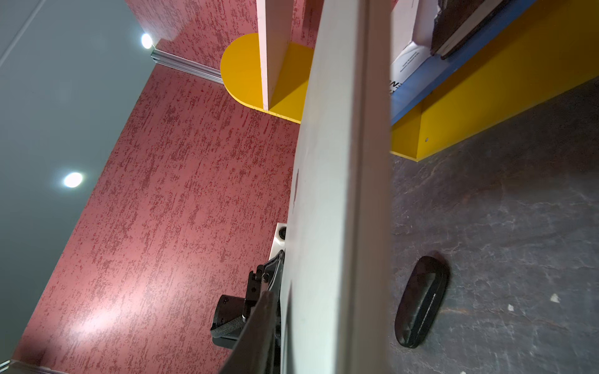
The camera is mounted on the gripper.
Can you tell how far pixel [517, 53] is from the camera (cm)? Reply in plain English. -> In this image, the depth of pixel [517, 53] is roughly 33.3 centimeters.
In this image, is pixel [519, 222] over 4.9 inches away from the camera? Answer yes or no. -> Yes
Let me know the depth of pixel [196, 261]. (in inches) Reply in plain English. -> In camera coordinates, pixel [196, 261] has a depth of 27.9 inches.
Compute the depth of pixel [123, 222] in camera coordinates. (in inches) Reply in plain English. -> The depth of pixel [123, 222] is 27.8 inches.
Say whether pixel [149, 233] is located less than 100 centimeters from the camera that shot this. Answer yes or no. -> Yes
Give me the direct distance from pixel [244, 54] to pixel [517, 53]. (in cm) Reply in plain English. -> The Euclidean distance from pixel [244, 54] to pixel [517, 53] measures 53.2 centimeters.
